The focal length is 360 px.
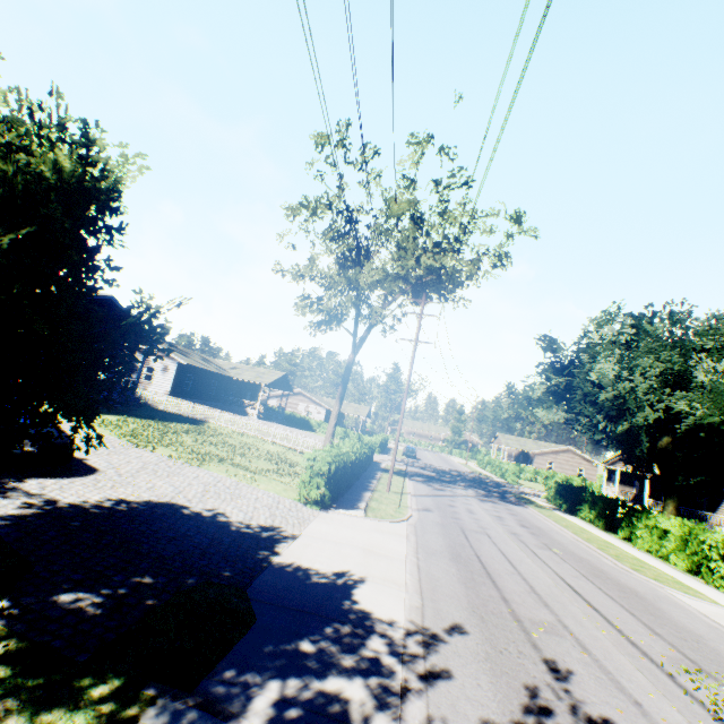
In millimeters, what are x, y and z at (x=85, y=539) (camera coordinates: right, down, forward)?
(-5575, 3569, 7297)

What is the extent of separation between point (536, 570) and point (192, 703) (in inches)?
459

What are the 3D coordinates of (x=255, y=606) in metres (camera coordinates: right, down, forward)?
(-1.97, 4.51, 6.66)

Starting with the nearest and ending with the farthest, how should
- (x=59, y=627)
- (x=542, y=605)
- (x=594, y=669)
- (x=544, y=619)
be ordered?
1. (x=59, y=627)
2. (x=594, y=669)
3. (x=544, y=619)
4. (x=542, y=605)

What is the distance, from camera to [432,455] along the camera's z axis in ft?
227

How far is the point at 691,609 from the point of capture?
11.6 m

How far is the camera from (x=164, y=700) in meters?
4.25

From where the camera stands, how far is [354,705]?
4836 millimetres

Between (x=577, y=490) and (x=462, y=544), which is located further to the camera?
(x=577, y=490)

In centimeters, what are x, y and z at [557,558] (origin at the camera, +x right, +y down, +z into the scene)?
(777, 781, 1441)

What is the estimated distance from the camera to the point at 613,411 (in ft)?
62.7

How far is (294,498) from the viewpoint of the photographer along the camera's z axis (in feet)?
47.5

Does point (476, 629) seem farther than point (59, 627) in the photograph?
Yes

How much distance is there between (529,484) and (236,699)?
51152mm

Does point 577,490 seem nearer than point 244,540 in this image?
No

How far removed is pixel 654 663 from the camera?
769cm

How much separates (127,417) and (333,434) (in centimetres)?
1275

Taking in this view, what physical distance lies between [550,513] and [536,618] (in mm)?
19813

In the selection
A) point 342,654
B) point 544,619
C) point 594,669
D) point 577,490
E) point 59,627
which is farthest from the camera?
point 577,490

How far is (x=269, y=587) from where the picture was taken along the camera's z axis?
24.5 feet

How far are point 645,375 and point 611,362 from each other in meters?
2.05

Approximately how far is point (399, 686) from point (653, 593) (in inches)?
480

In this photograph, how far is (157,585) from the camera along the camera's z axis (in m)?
6.52
